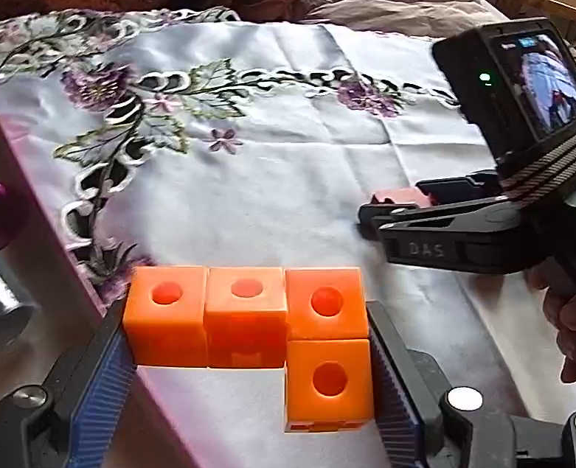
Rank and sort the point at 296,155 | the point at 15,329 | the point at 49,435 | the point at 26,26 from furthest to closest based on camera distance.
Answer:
the point at 26,26 → the point at 296,155 → the point at 15,329 → the point at 49,435

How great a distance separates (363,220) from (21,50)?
0.33m

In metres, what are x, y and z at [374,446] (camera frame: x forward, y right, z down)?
(0.189, 0.041, 0.098)

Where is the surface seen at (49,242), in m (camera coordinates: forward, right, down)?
(0.200, -0.116, 0.006)

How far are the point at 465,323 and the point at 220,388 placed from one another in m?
0.14

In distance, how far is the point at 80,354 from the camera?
0.09m

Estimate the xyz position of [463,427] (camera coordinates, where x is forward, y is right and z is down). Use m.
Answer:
(0.073, 0.032, 0.035)

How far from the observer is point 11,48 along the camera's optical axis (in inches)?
13.06

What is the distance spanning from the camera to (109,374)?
8.8cm

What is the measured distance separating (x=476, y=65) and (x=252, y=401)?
17.2 cm

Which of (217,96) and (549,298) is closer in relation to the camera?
(549,298)

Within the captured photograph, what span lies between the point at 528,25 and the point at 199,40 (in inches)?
12.50

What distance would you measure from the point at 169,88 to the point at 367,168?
0.17m

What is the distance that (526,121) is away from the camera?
153mm

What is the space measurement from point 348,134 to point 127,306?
274mm

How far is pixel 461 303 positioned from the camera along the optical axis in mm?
257

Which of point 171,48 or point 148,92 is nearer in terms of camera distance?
point 148,92

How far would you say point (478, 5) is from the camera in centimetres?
64.4

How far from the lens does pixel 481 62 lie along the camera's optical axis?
0.527 ft

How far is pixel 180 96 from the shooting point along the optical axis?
0.33m

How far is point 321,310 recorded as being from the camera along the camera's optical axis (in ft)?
0.36

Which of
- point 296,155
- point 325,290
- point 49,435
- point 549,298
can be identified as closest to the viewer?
point 49,435

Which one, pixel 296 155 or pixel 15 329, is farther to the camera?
pixel 296 155
